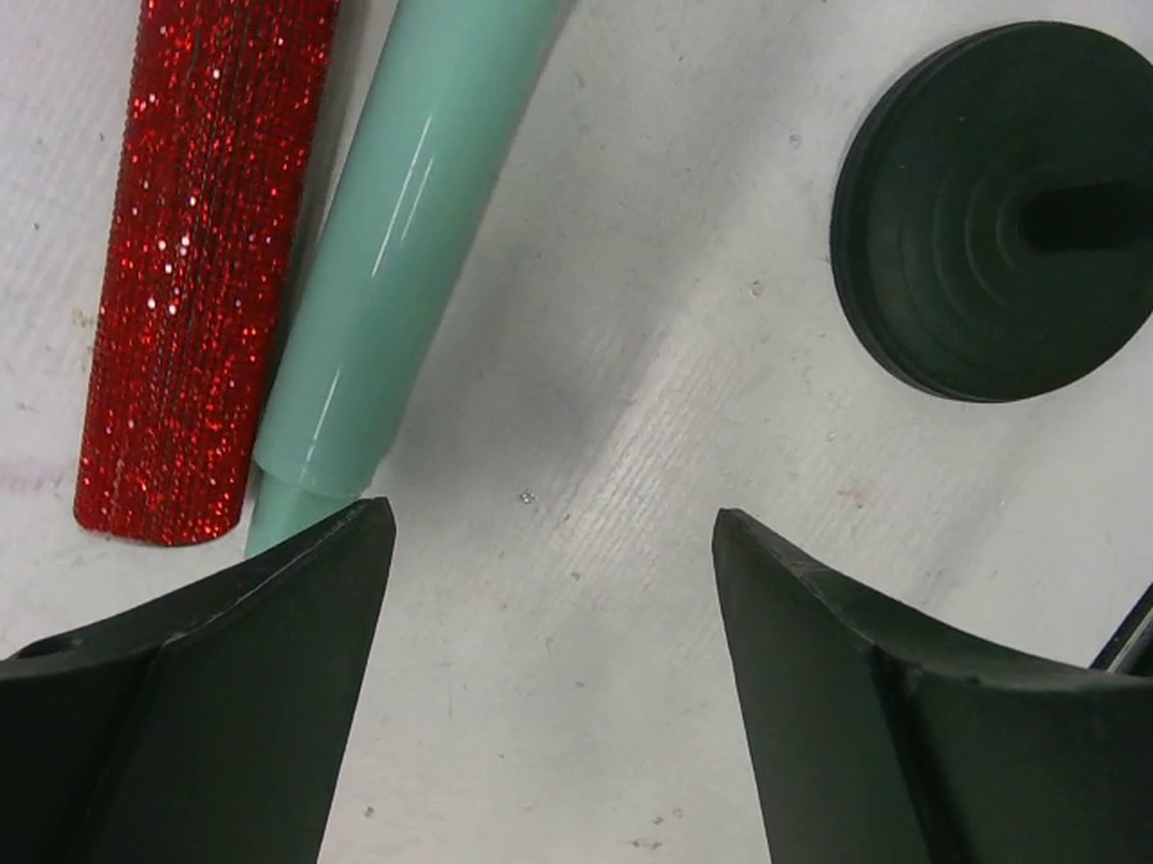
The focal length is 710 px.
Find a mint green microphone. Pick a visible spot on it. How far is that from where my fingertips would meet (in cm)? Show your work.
Where the fingertips would meet: pixel (548, 521), depth ≈ 14.9 cm
Mint green microphone: pixel (458, 71), depth ≈ 15.7 cm
Ahead = object depth - fingertip depth = 15.7 - 14.9 = 0.8 cm
Right of the fingertips ≈ -2.1 cm
Down from the fingertips ≈ -10.0 cm
Total distance = sqrt(ahead^2 + right^2 + down^2) = sqrt(0.8^2 + (-2.1)^2 + (-10.0)^2) = 10.2 cm
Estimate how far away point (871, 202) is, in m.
0.203
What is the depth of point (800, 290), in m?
0.216
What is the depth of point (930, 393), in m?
0.227
